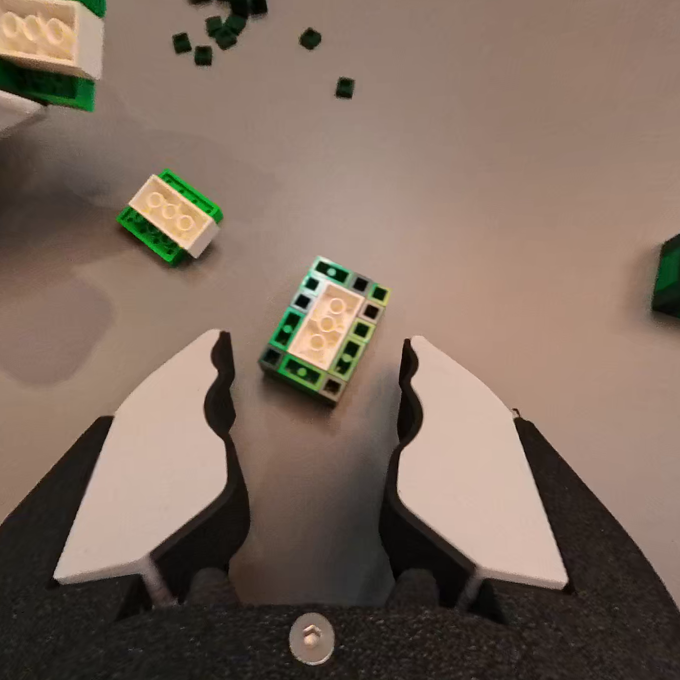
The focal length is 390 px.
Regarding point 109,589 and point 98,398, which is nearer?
point 109,589

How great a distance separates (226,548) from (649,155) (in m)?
0.23

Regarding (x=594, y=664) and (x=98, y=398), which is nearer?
(x=594, y=664)

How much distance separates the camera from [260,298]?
16.6 centimetres

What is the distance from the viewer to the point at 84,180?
0.18 metres

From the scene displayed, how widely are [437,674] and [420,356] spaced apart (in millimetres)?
78

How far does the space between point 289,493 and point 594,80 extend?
0.23m

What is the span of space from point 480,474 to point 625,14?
0.26 metres

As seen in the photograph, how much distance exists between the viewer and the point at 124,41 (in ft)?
0.66

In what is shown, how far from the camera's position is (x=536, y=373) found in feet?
0.53

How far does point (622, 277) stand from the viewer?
0.17m

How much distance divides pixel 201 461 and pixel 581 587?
0.220 ft

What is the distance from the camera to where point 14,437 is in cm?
14.4

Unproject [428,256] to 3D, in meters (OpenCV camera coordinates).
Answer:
(0.037, -0.034, 0.175)

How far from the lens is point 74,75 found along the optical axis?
126mm

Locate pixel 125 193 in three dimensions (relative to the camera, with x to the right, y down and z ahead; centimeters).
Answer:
(-9.8, -6.5, 17.7)

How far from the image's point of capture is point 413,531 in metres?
0.07

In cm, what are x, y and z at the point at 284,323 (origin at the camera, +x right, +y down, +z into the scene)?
(-2.2, -0.5, 14.9)

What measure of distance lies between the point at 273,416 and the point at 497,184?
0.466 ft

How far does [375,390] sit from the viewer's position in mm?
157
